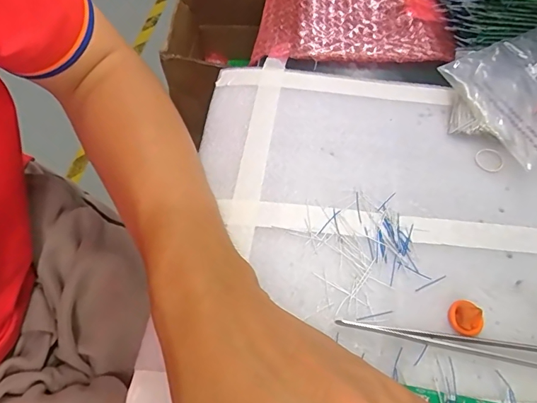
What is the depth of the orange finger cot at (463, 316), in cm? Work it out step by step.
Opposite edges: (465, 299), (465, 336)
Real span ≈ 2.2 cm
Span in pixels = 336 - 299 = 37 px
Focal length ≈ 420 px
Depth = focal length × real span / span in pixels = 420 × 2.2 / 37 = 25.0 cm
